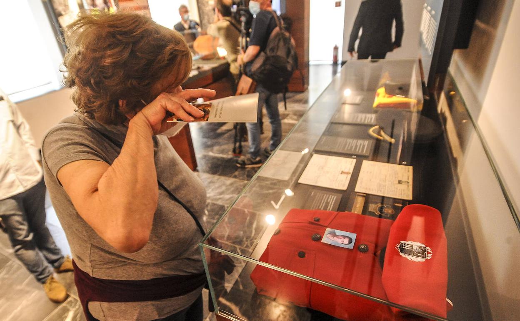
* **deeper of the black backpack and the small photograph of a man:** The black backpack.
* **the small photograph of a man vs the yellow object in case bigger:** The yellow object in case.
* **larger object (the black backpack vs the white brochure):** The black backpack.
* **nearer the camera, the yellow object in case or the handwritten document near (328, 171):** The handwritten document.
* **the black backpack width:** 0.28 meters.
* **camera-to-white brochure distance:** 0.84 meters.
